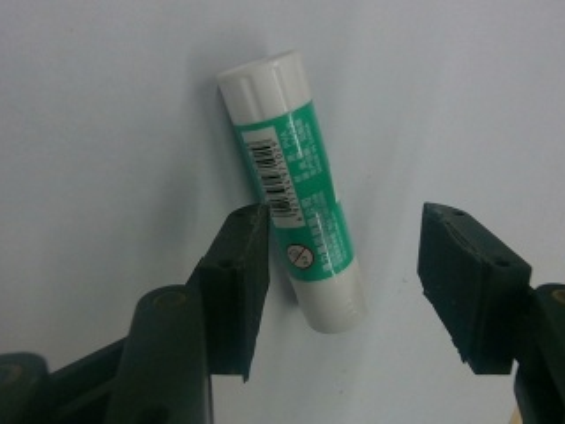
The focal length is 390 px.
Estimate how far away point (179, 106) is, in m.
0.115
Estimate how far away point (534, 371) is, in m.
0.064
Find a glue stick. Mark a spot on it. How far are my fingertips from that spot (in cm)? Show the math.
Where the fingertips would meet: at (340, 233), depth ≈ 11.2 cm
Glue stick: at (265, 89), depth ≈ 10.2 cm
Ahead = object depth − fingertip depth = 10.2 − 11.2 = -1.0 cm
Right of the fingertips ≈ -2.1 cm
Down from the fingertips ≈ -3.9 cm
Distance = √(ahead² + right² + down²) = √((-1.0)² + (-2.1)² + (-3.9)²) = 4.5 cm
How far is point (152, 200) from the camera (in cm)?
11.8
